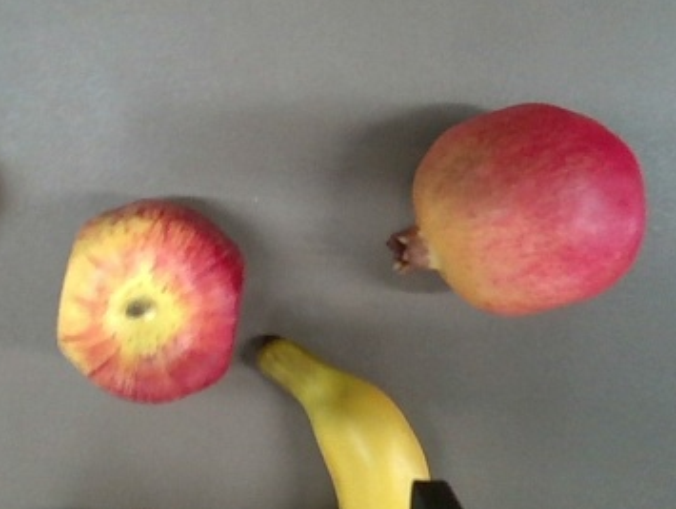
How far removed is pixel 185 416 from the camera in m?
0.312

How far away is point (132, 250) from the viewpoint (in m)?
0.236

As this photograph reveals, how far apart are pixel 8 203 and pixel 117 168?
47 millimetres

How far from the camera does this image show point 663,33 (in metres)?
0.310

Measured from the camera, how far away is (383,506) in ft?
0.958

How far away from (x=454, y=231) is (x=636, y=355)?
4.95 inches

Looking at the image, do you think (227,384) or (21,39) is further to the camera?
(227,384)

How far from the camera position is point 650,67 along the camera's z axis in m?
0.312

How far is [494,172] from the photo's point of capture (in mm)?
247

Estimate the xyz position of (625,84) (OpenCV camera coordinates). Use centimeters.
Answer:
(11.4, -6.8, 31.2)

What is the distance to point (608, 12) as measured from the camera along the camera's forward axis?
306 millimetres

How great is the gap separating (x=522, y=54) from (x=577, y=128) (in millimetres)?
64

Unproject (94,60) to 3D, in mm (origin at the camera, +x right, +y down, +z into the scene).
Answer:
(-98, -78, 284)

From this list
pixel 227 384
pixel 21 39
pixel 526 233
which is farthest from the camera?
pixel 227 384

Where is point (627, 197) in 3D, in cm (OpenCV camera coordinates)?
(9.2, -1.9, 25.2)

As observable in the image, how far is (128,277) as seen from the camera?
23.6 centimetres

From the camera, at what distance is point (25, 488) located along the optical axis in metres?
0.308

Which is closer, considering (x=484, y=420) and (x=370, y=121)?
(x=370, y=121)

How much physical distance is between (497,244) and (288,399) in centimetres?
11.9

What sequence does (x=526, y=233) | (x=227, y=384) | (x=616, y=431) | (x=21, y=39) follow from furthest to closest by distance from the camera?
(x=616, y=431), (x=227, y=384), (x=21, y=39), (x=526, y=233)

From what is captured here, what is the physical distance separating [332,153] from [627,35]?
0.413 feet

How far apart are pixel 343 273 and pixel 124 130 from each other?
10.7 centimetres
